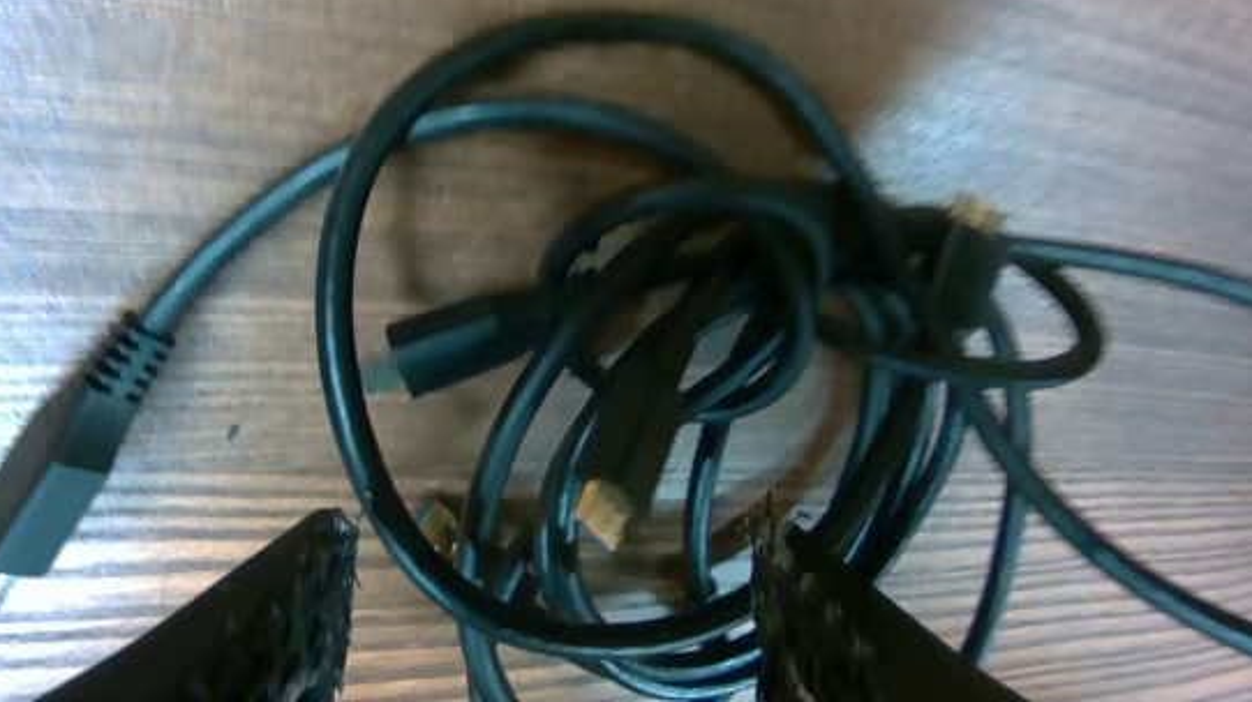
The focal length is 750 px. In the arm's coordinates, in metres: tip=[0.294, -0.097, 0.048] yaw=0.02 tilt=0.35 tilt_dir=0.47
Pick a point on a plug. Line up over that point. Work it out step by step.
Plug: pixel (51, 472)
Going straight down, the gripper lands at: (483, 402)
Error right in the picture: about -0.070 m
Error up in the picture: about -0.004 m
Picture right, in the arm's axes = (cos(yaw), sin(yaw)) = (cos(0.02), sin(0.02)) = (1.000, 0.020)
Picture up, in the arm's axes = (-sin(yaw), cos(yaw)) = (-0.020, 1.000)
Move = error right * picture right + error up * picture up = -0.070 * (1.000, 0.020) + (-0.004) * (-0.020, 1.000) = (-0.070, -0.005) m
Goal = tip + move = (0.294, -0.097) + (-0.070, -0.005) = (0.224, -0.102) m
Length of the move = sqrt((-0.070)^2 + (-0.005)^2) = 0.070 m
Lined up before the move (within 0.02 m)? 0.070 >= 0.02, so no
